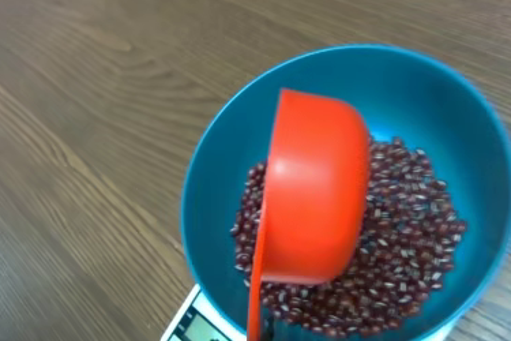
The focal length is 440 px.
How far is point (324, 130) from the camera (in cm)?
12.7
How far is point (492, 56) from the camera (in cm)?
32.7
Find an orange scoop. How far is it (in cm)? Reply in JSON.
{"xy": [312, 213], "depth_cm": 12.4}
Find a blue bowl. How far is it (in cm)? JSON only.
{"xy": [419, 101], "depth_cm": 25.0}
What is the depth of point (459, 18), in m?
0.35
